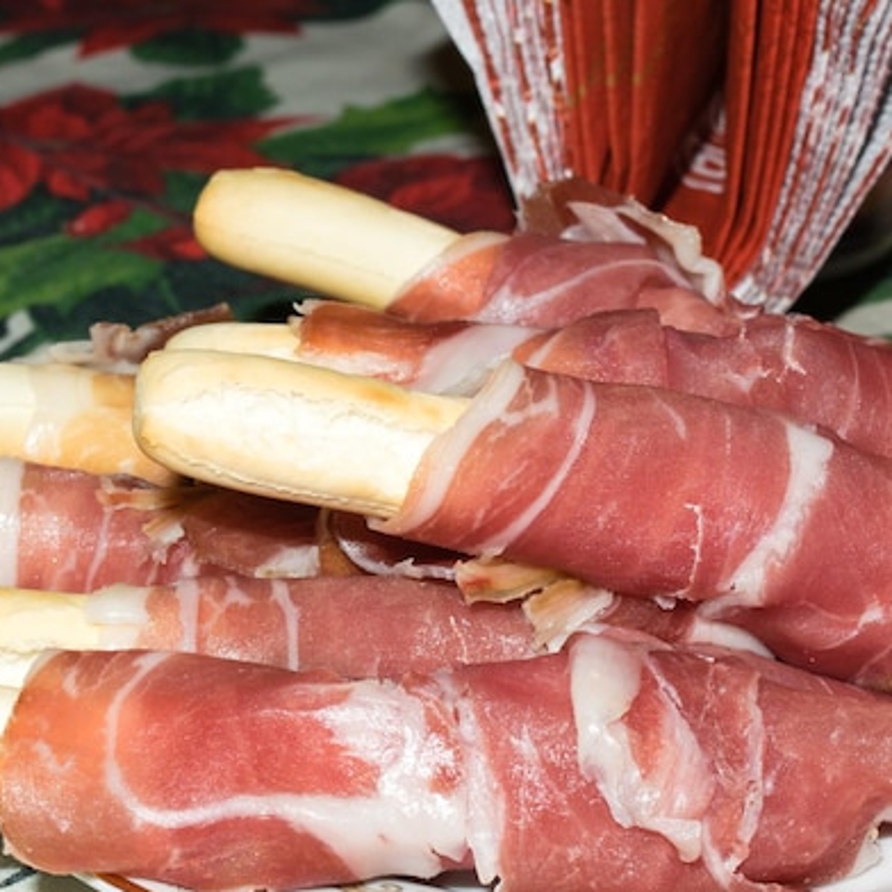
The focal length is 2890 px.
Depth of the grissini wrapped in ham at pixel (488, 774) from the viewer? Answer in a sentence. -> In camera coordinates, the grissini wrapped in ham at pixel (488, 774) has a depth of 35.2 centimeters.
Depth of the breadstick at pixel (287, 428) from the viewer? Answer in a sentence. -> In camera coordinates, the breadstick at pixel (287, 428) has a depth of 35.2 centimeters.
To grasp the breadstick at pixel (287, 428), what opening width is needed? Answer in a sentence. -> In reality, the breadstick at pixel (287, 428) is 1.7 centimeters wide.
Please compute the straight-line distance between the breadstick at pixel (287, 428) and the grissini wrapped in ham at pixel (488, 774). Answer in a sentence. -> The distance from the breadstick at pixel (287, 428) to the grissini wrapped in ham at pixel (488, 774) is 4.9 centimeters.
